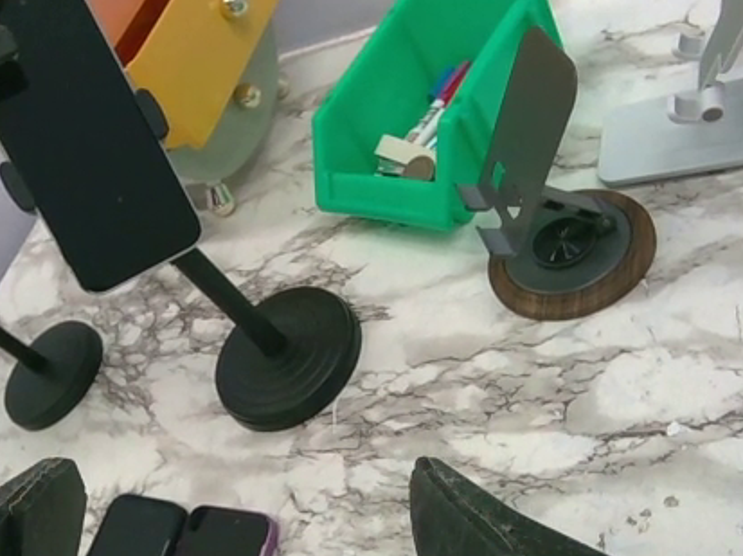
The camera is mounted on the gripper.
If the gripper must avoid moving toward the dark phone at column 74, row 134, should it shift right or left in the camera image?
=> Right.
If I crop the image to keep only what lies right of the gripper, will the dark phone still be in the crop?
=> No.
